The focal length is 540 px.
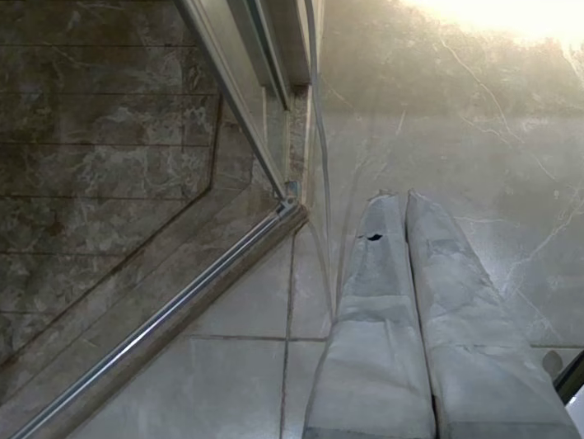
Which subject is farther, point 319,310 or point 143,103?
point 143,103

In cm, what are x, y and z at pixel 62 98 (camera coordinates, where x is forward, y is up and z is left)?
(78.0, 16.5, 31.2)

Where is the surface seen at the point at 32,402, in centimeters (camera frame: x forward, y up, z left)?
(65.9, -21.6, 30.2)

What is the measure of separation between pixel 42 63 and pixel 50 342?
39.2cm

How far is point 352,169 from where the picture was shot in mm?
718

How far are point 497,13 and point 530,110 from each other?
0.518ft

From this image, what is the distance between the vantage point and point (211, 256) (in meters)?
0.68

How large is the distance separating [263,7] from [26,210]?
41.8cm

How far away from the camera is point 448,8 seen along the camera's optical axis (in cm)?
76.6

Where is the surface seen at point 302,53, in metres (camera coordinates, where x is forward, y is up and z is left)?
(0.643, 0.197, -0.015)

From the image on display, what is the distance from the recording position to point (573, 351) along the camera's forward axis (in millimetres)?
605

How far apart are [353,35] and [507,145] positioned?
0.889ft

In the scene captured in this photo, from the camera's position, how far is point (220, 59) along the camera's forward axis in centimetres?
38.3

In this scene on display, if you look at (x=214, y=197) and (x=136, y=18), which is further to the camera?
(x=136, y=18)

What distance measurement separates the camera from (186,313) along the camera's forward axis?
0.67m

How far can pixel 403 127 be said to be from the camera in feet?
2.38

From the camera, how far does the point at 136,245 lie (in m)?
0.70

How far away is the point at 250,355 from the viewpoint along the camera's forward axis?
66.3 centimetres

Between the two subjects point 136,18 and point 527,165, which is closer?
point 527,165

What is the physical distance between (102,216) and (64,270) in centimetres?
8.0

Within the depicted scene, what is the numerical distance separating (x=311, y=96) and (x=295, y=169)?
0.11 meters
